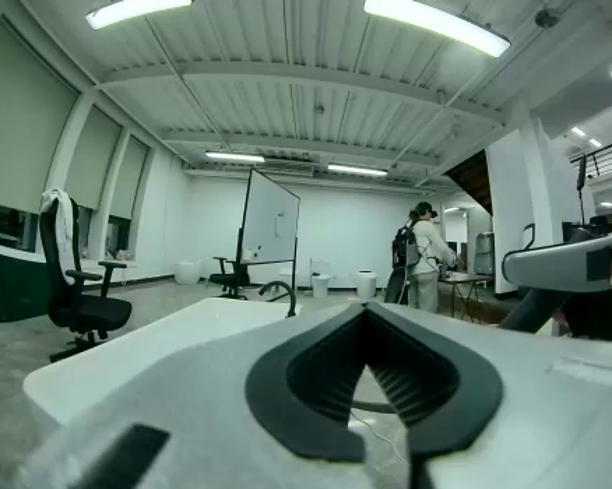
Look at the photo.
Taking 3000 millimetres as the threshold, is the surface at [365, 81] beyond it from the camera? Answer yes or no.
No.
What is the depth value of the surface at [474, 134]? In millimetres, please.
Roughly 2225 millimetres.
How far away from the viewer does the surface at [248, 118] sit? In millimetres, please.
Roughly 2966 millimetres.
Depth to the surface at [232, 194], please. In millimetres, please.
Roughly 5058 millimetres.
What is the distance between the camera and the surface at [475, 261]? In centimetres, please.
Roughly 360.9 centimetres.
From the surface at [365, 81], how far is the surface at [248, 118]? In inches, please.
Roughly 77.8 inches.
